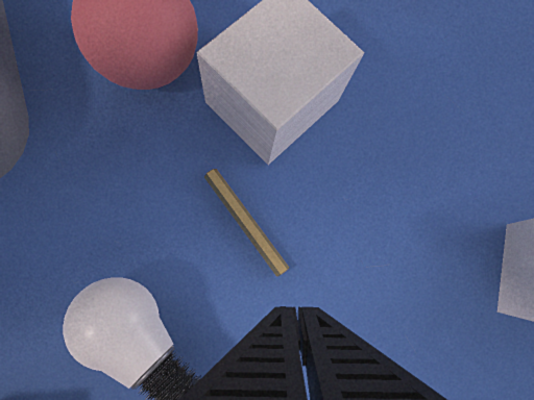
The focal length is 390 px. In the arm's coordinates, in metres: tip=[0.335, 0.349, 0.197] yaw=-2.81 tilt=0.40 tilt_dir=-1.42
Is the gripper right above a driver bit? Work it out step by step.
Driver bit: at (246, 222)
Spot straight below the gripper: (269, 302)
Gap right in the image ≈ -0.013 m
Gap up in the image ≈ 0.043 m
Image right, in the arm's axes = (cos(yaw), sin(yaw)) = (cos(-2.81), sin(-2.81)) = (-0.946, -0.326)
Image up, in the arm's axes = (-sin(yaw), cos(yaw)) = (0.326, -0.946)
Move = gap right × image right + gap up × image up = -0.013 × (-0.946, -0.326) + 0.043 × (0.326, -0.946) = (0.026, -0.036) m
New position = tip + move = (0.335, 0.349) + (0.026, -0.036) = (0.361, 0.313) m
Distance to move = √(0.026² + (-0.036)²) = 0.044 m
Lined up (within 0.02 m)? 0.044 ≥ 0.02, so no
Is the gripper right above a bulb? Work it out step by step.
Bulb: at (125, 339)
Spot straight below the gripper: (269, 302)
Gap right in the image ≈ -0.064 m
Gap up in the image ≈ -0.014 m
Image right, in the arm's axes = (cos(yaw), sin(yaw)) = (cos(-2.81), sin(-2.81)) = (-0.946, -0.326)
Image up, in the arm's axes = (-sin(yaw), cos(yaw)) = (0.326, -0.946)
Move = gap right × image right + gap up × image up = -0.064 × (-0.946, -0.326) + (-0.014) × (0.326, -0.946) = (0.056, 0.034) m
New position = tip + move = (0.335, 0.349) + (0.056, 0.034) = (0.391, 0.383) m
Distance to move = √(0.056² + 0.034²) = 0.066 m
Lined up (within 0.02 m)? 0.066 ≥ 0.02, so no
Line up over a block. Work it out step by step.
Block: at (276, 73)
Spot straight below the gripper: (269, 302)
Gap right in the image ≈ -0.001 m
Gap up in the image ≈ 0.106 m
Image right, in the arm's axes = (cos(yaw), sin(yaw)) = (cos(-2.81), sin(-2.81)) = (-0.946, -0.326)
Image up, in the arm's axes = (-sin(yaw), cos(yaw)) = (0.326, -0.946)
Move = gap right × image right + gap up × image up = -0.001 × (-0.946, -0.326) + 0.106 × (0.326, -0.946) = (0.036, -0.100) m
New position = tip + move = (0.335, 0.349) + (0.036, -0.100) = (0.371, 0.249) m
Distance to move = √(0.036² + (-0.100)²) = 0.106 m
Lined up to begin with (within 0.02 m)? 0.106 ≥ 0.02, so no
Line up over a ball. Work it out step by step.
Ball: at (136, 39)
Spot straight below the gripper: (269, 302)
Gap right in the image ≈ -0.067 m
Gap up in the image ≈ 0.121 m
Image right, in the arm's axes = (cos(yaw), sin(yaw)) = (cos(-2.81), sin(-2.81)) = (-0.946, -0.326)
Image up, in the arm's axes = (-sin(yaw), cos(yaw)) = (0.326, -0.946)
Move = gap right × image right + gap up × image up = -0.067 × (-0.946, -0.326) + 0.121 × (0.326, -0.946) = (0.103, -0.093) m
New position = tip + move = (0.335, 0.349) + (0.103, -0.093) = (0.438, 0.256) m
Distance to move = √(0.103² + (-0.093)²) = 0.139 m
Lined up to begin with (within 0.02 m)? 0.139 ≥ 0.02, so no
